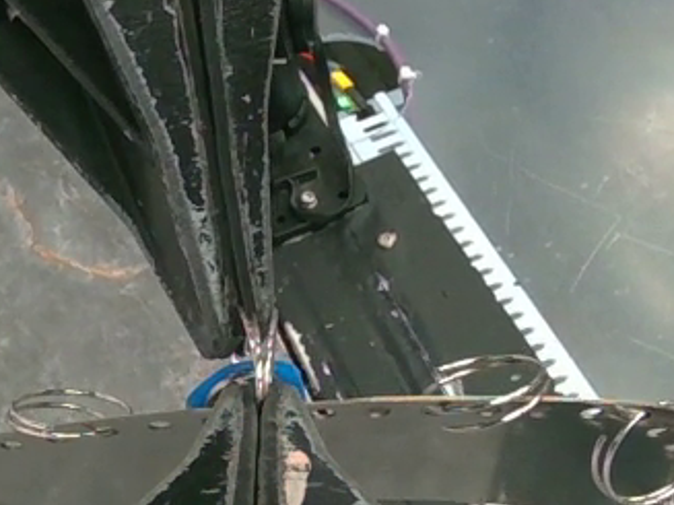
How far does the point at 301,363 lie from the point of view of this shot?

Approximately 485 millimetres.

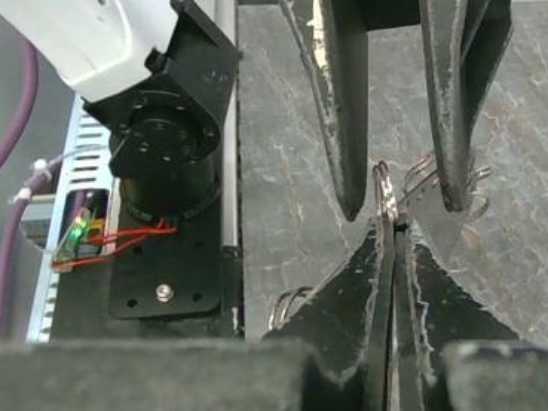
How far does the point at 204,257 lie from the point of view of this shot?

Approximately 454 millimetres.

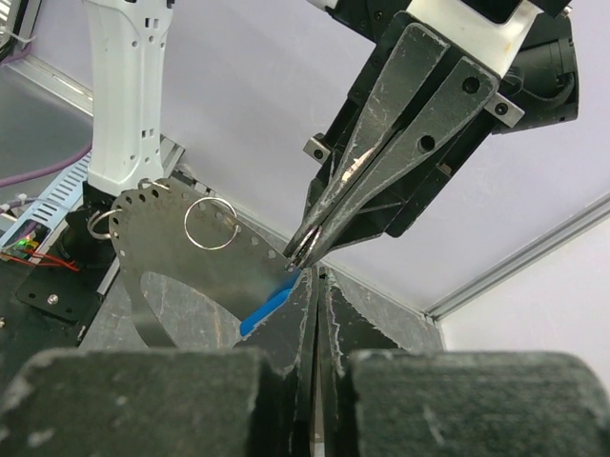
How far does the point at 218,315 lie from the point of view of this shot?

Approximately 612 millimetres.

